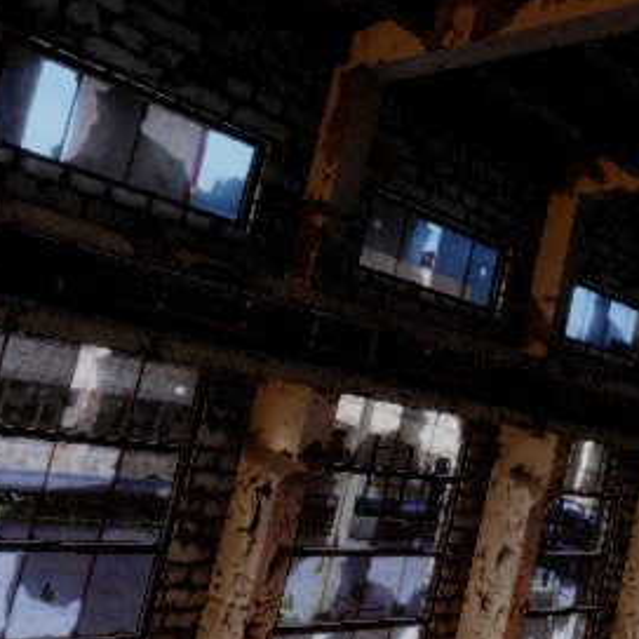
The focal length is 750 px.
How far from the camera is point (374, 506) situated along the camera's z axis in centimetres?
3389

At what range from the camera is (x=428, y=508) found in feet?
118

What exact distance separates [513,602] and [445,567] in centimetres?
106

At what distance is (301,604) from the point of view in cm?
2237

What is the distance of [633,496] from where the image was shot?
45.9 feet

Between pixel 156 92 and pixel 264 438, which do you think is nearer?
pixel 156 92

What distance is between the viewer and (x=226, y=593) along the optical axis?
836 cm

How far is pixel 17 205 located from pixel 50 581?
54.2 ft

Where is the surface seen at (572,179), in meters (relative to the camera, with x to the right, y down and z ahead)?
(3.91, -2.17, 11.33)

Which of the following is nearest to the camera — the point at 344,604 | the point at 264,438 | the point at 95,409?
the point at 264,438

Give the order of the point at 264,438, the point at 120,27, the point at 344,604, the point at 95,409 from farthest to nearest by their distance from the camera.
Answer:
the point at 95,409 → the point at 344,604 → the point at 264,438 → the point at 120,27

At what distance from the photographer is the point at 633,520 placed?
14.1 m

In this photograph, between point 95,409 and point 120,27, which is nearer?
point 120,27

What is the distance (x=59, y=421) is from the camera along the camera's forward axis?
37246mm

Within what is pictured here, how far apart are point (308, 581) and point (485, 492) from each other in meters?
14.9

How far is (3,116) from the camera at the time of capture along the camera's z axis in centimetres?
774

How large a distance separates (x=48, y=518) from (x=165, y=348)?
2036 cm

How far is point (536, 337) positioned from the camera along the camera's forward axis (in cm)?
1126

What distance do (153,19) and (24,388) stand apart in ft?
156

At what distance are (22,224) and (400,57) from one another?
4.25 meters

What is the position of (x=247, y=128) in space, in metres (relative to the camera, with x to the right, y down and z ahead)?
(-0.78, -2.13, 8.29)

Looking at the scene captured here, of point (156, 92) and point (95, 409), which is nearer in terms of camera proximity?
point (156, 92)

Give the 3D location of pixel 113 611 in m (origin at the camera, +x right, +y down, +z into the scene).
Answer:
(-4.98, 7.11, 18.92)
